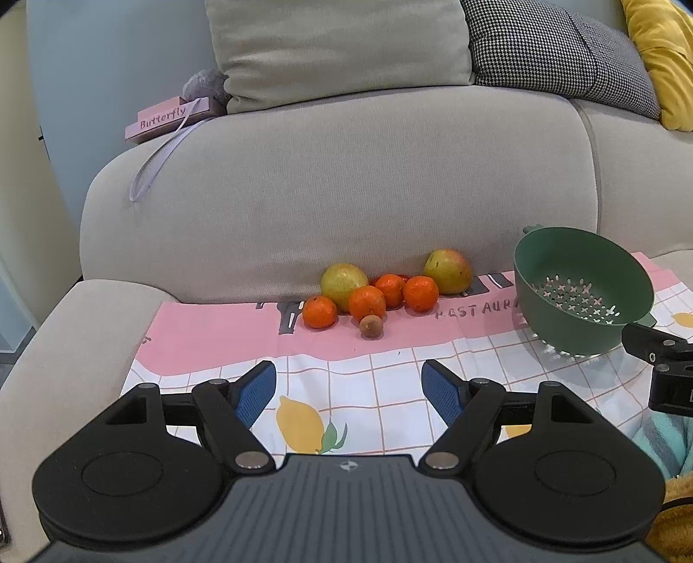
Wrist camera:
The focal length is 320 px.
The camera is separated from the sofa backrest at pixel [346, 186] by 16.6 in.
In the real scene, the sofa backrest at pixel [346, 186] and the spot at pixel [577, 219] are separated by 15.0 in, point to point.
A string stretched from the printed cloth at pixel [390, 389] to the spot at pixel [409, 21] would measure 19.8 in.
